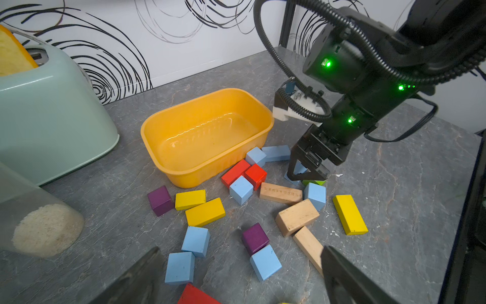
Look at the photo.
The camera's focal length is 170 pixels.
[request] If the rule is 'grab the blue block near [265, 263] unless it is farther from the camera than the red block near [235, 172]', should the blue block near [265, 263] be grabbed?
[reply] Yes
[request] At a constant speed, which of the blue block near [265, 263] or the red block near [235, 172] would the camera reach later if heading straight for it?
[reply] The red block
